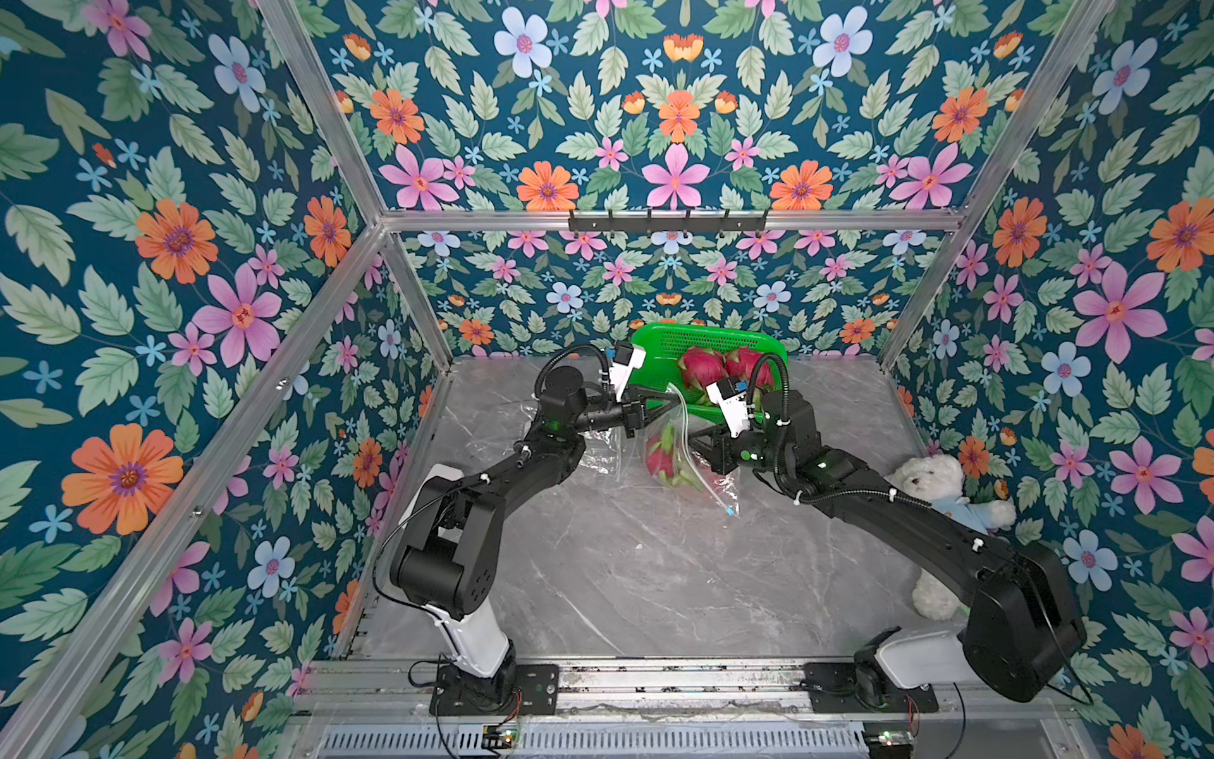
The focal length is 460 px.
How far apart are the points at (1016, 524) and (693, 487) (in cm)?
61.0
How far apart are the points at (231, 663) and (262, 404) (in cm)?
35.8
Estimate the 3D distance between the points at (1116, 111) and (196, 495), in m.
1.324
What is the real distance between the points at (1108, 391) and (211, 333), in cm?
125.7
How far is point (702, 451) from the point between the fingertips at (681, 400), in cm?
9.0
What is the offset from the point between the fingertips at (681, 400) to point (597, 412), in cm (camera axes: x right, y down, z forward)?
-13.6, 1.9, -3.6
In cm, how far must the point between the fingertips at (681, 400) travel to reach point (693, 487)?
14.7
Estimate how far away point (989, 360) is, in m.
0.912
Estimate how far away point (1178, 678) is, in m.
0.597
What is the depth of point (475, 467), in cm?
101.4
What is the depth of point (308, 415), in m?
0.791
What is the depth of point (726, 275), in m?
1.073
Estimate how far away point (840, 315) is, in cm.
115.9
